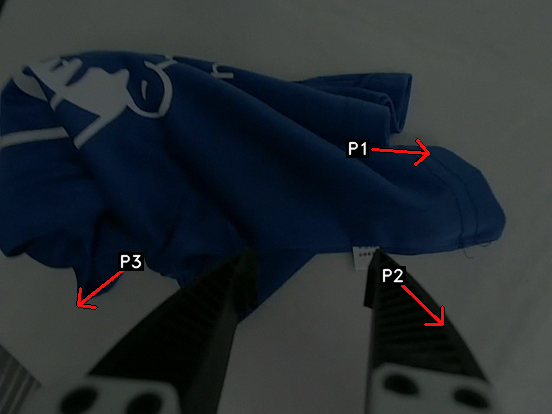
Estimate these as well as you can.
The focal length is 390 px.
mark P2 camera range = 94 mm
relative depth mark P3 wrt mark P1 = 82 mm
